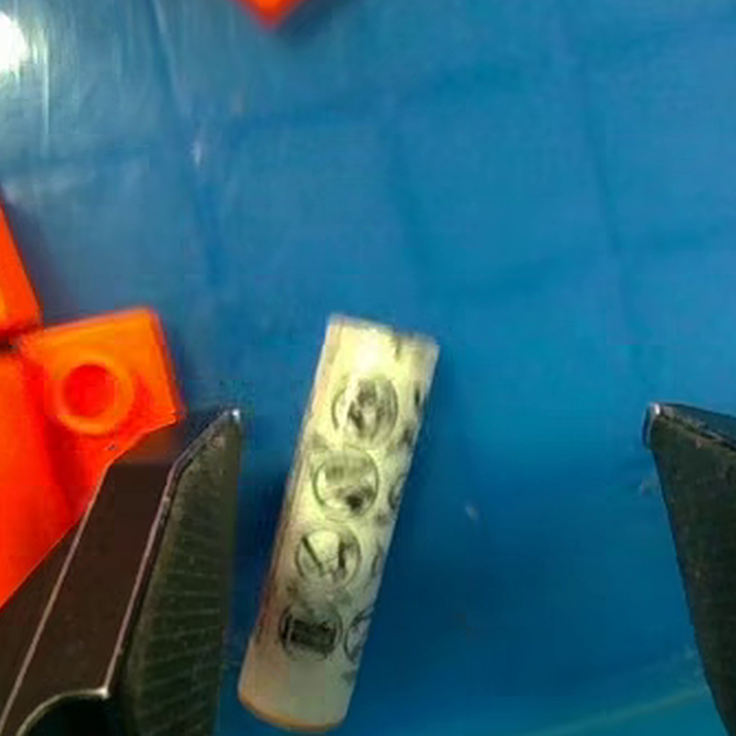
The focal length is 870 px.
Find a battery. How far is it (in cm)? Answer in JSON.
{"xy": [337, 521], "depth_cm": 10.9}
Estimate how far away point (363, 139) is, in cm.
11.6
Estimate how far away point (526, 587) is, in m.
0.117
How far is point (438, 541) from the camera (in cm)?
11.6
